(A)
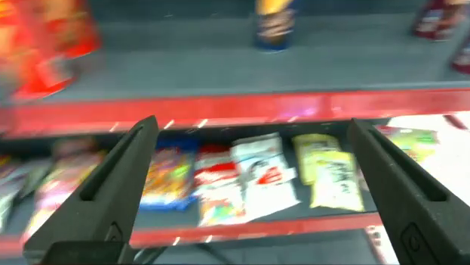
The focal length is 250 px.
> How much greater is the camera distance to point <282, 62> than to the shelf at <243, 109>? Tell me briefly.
That's about 2.3 inches.
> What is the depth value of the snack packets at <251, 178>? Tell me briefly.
I'd say 27.2 inches.
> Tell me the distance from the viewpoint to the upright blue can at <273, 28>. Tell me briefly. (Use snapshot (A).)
16.3 inches from the camera.
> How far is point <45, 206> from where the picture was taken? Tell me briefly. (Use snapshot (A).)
Somewhere near 25.7 inches.
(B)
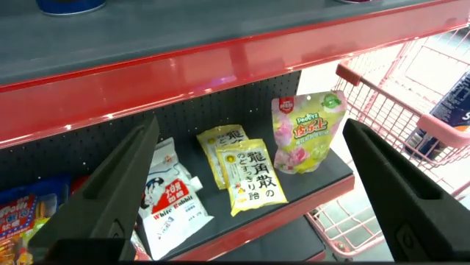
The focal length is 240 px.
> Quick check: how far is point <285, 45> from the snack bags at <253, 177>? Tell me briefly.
My estimate is 15.4 inches.
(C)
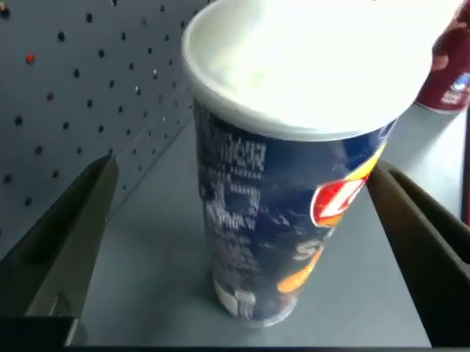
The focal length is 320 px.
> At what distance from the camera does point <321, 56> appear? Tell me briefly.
3.4 inches, roughly.
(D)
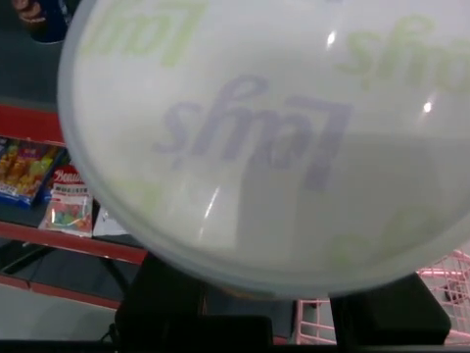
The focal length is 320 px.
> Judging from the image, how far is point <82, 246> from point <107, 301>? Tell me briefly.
Best guess: 15.3 inches.
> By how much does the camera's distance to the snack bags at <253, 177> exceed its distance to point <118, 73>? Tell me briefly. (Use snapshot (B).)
Close to 15.4 inches.
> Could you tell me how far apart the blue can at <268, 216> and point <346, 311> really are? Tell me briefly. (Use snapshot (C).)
approx 6.6 inches
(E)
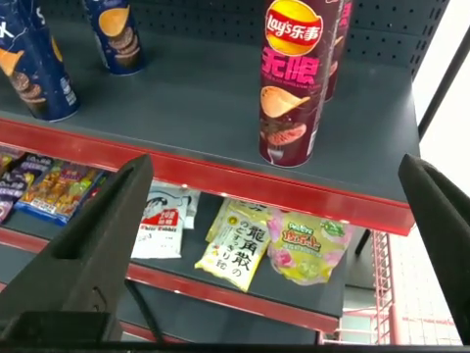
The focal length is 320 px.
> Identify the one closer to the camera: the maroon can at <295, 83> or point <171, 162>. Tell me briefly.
Going with the maroon can at <295, 83>.
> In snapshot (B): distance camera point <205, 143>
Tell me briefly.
That's 25.7 inches.
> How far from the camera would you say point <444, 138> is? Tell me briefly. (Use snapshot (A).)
It's about 26.0 inches away.
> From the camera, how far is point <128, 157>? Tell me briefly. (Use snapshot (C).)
I'd estimate 11.5 inches.
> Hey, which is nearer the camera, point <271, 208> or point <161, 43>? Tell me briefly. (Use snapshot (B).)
Looks like point <161, 43>.
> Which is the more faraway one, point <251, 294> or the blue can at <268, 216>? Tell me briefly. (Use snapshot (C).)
I think point <251, 294>.
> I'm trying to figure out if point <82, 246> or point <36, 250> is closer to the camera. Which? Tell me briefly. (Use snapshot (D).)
Point <82, 246>, it seems.
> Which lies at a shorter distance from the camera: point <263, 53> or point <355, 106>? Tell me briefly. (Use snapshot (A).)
Point <355, 106> is in front.
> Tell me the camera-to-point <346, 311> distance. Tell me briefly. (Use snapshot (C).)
9.6 inches.
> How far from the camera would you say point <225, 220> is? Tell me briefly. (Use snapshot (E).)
31.1 inches or so.
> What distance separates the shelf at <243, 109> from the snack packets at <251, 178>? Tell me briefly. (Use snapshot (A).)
Best guess: 14.7 inches.
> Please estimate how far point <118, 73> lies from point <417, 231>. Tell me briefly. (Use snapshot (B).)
My estimate is 7.8 inches.
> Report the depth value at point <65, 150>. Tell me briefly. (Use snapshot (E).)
17.5 inches or so.
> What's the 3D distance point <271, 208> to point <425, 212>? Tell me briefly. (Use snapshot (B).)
Best guess: 19.1 inches.
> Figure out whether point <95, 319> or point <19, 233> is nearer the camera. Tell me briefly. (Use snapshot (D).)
Looks like point <19, 233>.
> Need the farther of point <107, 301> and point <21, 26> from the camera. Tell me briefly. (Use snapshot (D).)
Looks like point <107, 301>.
